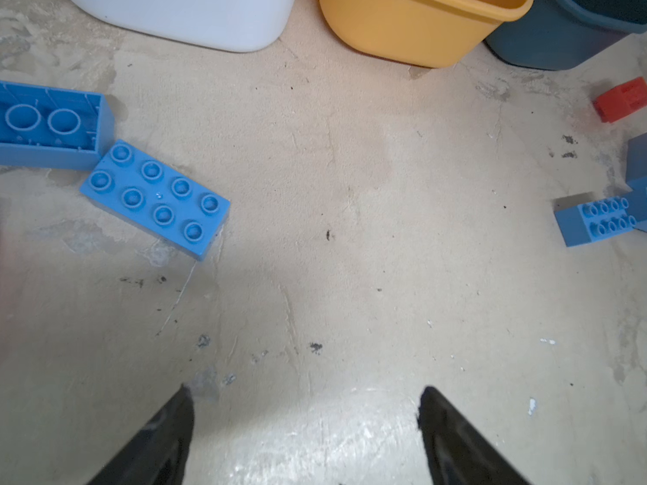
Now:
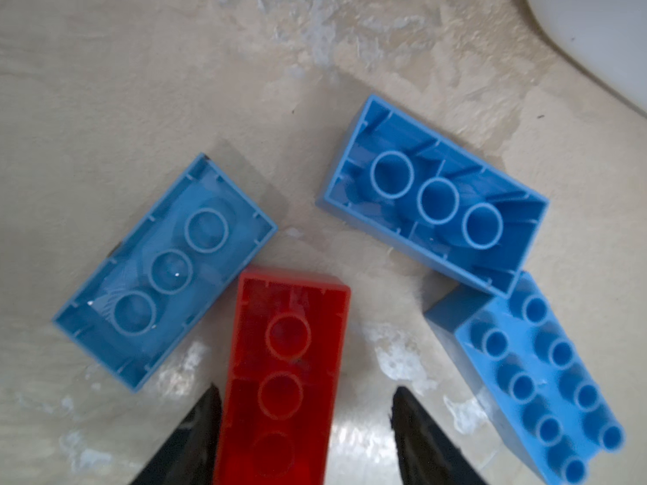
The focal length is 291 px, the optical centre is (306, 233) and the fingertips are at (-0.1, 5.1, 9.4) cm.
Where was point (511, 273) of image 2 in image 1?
[94, 138]
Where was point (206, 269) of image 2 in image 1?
out of view
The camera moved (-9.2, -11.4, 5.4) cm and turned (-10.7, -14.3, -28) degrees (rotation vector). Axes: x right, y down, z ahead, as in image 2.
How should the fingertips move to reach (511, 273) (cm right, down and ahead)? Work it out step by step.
Same point in image 1: (94, 138)
Lens distortion: small
Without the rotation = (94, 138) rotated by (10.7, 14.3, 28) degrees = (249, 17)
Disparity in x = 249 - 511 = -262 px
Pixels from centre = 249 - 306 = -57 px
Depth = (focal length * move right - pixels from centre * move ahead) / disparity = (291 * (-9.2) - (-57) * 5.4) / (-262) = (-2677.2 - (-307.8)) / (-262) = -2369.4 / (-262) = 9.0 cm
Right of the camera = (x - centre x) * depth / focal length = (511 - 306) * 9.0 / 291 = 6.3 cm
Down from the camera = (y - centre y) * depth / focal length = (273 - 233) * 9.0 / 291 = 1.2 cm
From the fingertips = (right, down, depth) - fingertips = (6.3, 1.2, 9.0) - (-0.1, 5.1, 9.4) = (6.4, -3.9, -0.4) cm
Between the fingers? no
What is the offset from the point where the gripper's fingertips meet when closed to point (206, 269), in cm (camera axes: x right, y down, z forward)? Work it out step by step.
Same point in image 1: out of view, so can't triangulate
Estimated depth: about 9.4 cm
Right of the camera = (x - centre x) * depth / focal length = (206 - 306) * 9.4 / 291 = -3.2 cm
Down from the camera = (y - centre y) * depth / focal length = (269 - 233) * 9.4 / 291 = 1.2 cm
From the fingertips = (right, down, depth) - fingertips = (-3.2, 1.2, 9.4) - (-0.1, 5.1, 9.4) = (-3.1, -3.9, 0.0) cm
Between the fingers? no
